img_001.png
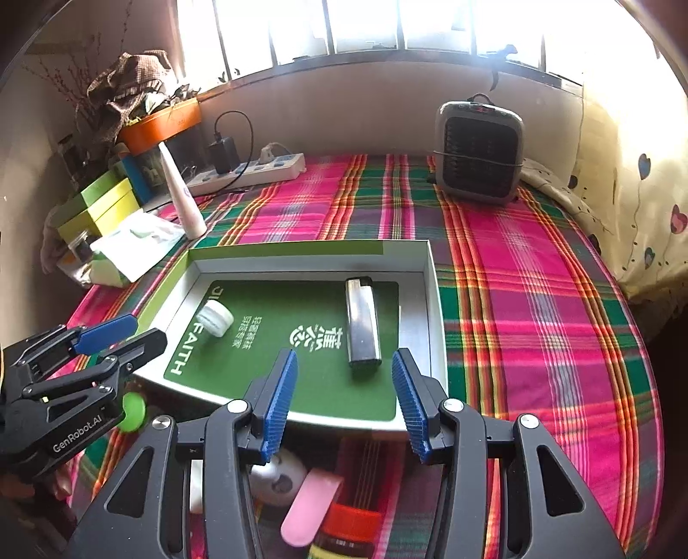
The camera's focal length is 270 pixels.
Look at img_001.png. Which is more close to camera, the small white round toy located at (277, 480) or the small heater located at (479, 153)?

The small white round toy.

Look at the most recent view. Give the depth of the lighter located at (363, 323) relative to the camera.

187 millimeters.

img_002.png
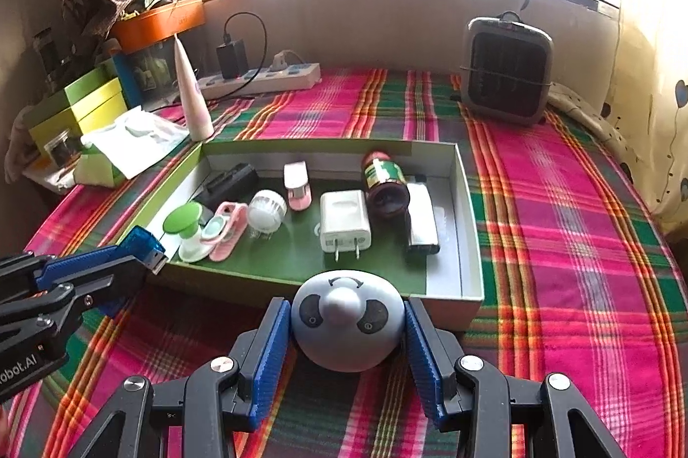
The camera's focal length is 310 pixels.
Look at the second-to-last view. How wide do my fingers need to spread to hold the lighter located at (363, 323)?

21 millimeters.

